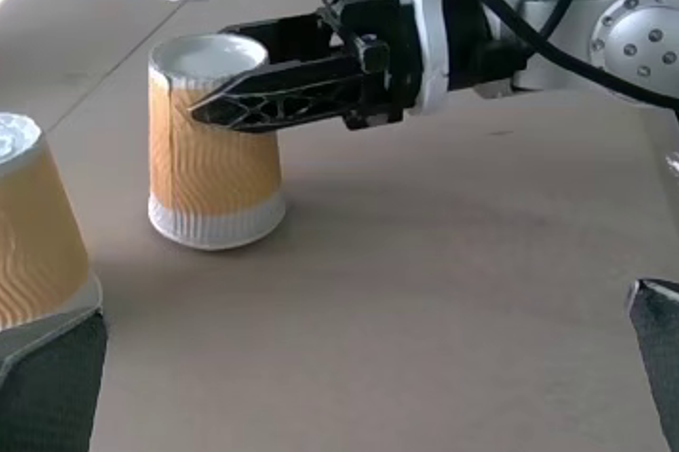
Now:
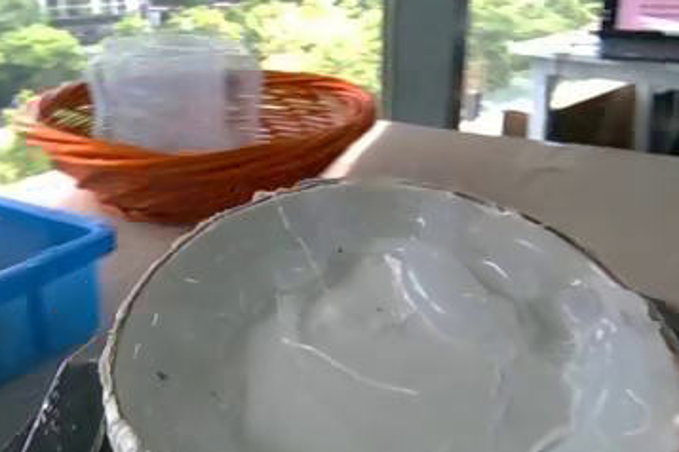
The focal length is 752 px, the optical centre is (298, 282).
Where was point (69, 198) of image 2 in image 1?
out of view
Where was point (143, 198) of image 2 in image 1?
out of view
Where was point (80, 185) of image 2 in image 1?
out of view
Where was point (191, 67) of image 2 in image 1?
out of view
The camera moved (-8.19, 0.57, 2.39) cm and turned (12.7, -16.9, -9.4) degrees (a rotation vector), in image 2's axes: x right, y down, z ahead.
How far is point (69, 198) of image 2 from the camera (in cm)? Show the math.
Same point in image 1: out of view, so can't triangulate
Estimated depth ≈ 60.7 cm
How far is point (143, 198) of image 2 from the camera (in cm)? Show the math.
Same point in image 1: out of view, so can't triangulate
Estimated depth ≈ 53.5 cm
